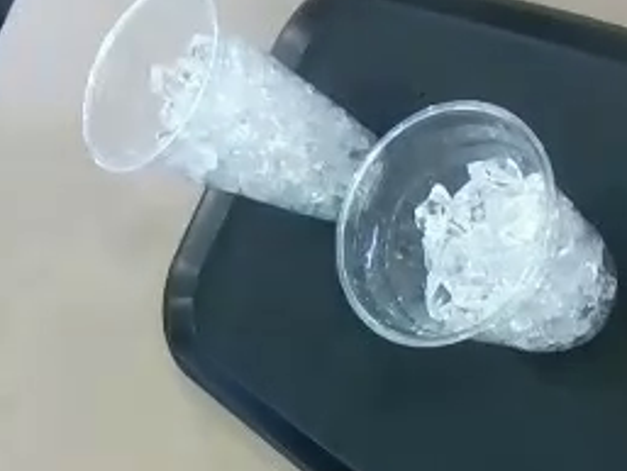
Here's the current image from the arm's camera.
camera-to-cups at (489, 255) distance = 31.8 cm
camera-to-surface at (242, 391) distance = 52.7 cm
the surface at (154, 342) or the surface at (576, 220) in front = the surface at (576, 220)
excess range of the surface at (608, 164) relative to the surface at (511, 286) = 9.1 cm
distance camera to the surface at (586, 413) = 37.3 cm
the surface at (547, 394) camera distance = 38.9 cm
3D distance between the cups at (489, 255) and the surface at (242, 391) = 25.0 cm
